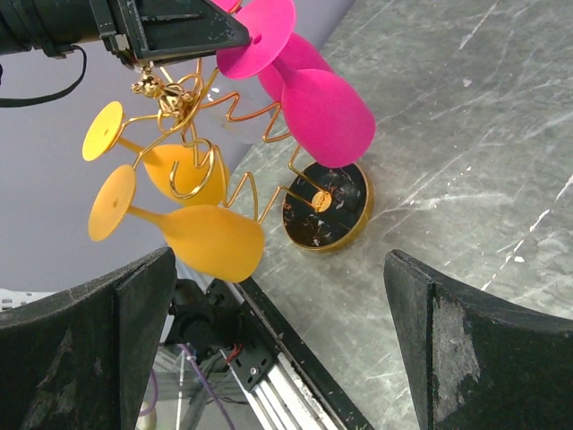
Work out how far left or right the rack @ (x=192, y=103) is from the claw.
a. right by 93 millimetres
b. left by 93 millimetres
b

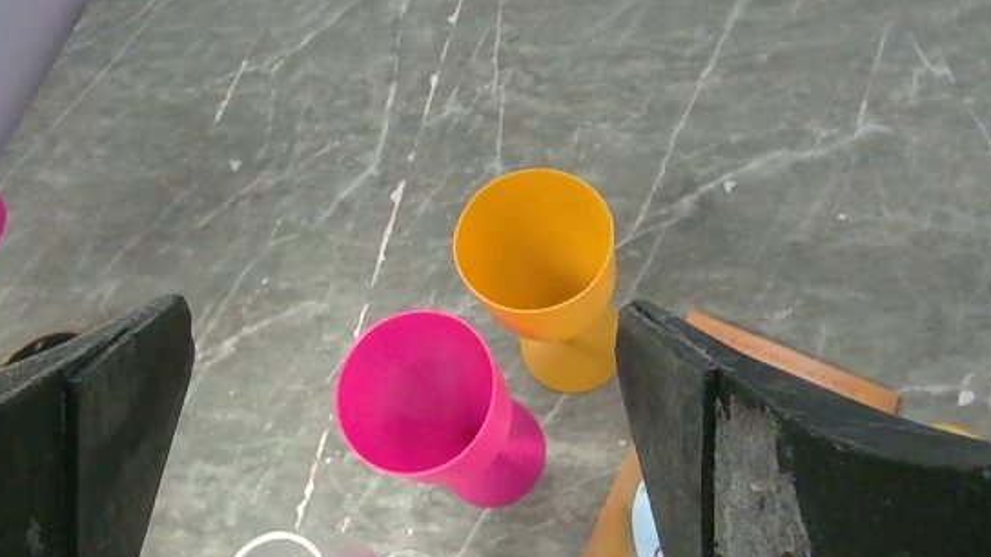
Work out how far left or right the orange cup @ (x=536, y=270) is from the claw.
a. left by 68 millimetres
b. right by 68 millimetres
b

